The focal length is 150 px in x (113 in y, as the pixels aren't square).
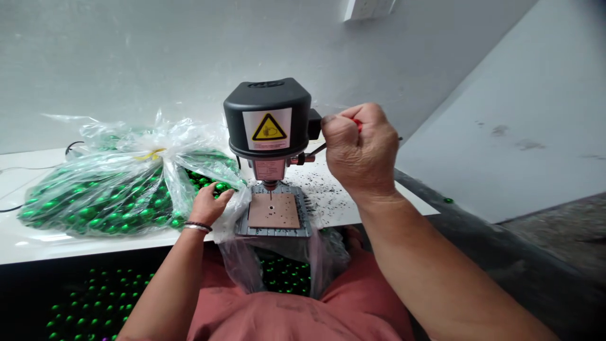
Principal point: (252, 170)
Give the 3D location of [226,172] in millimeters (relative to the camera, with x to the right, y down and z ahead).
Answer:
(-73, 6, 419)

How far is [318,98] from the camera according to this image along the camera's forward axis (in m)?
0.77

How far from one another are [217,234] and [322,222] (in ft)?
0.81

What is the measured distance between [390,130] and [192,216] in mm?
325

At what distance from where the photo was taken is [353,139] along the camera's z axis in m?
0.13

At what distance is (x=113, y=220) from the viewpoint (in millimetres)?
345

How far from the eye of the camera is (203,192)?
323mm

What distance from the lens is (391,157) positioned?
0.423ft

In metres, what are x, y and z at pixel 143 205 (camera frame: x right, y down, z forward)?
(-0.262, 0.112, 0.354)

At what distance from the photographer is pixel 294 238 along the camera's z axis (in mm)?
329

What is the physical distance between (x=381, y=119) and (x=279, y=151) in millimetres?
92

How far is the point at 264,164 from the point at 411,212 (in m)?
0.15

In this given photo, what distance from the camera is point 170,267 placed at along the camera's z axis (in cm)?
22.1

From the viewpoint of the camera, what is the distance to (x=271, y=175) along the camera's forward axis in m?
0.21

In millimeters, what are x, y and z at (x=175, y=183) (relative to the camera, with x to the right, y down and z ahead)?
(-190, 43, 363)

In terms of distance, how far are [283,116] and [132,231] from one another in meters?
0.47

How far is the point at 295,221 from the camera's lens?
32.3 centimetres
